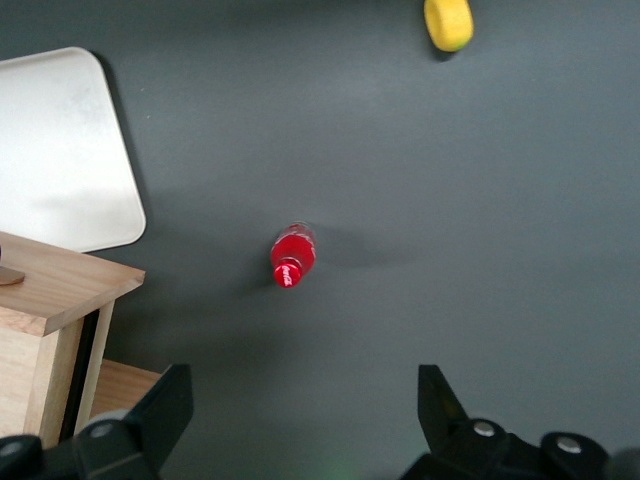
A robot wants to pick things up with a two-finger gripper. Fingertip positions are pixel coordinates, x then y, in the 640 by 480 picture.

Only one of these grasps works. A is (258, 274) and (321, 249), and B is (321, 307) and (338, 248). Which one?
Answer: A

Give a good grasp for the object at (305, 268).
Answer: [[258, 265], [325, 263]]

